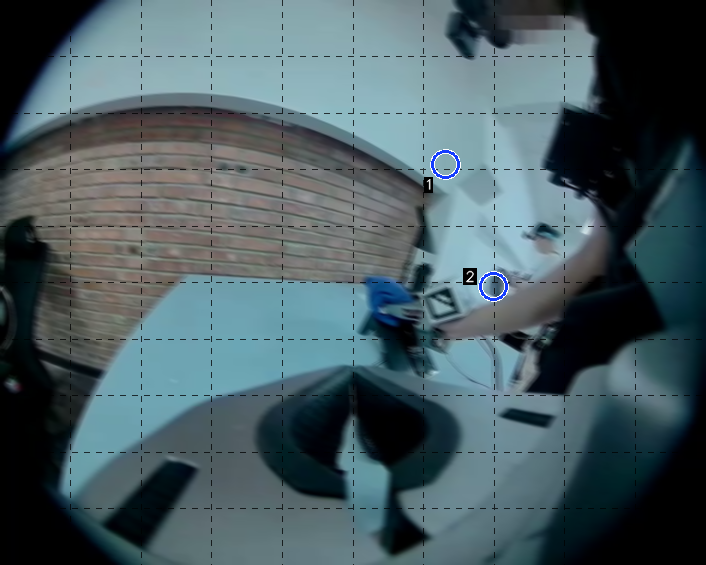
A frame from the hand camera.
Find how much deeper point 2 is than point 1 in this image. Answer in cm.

136.3cm

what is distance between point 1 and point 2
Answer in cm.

225.1cm

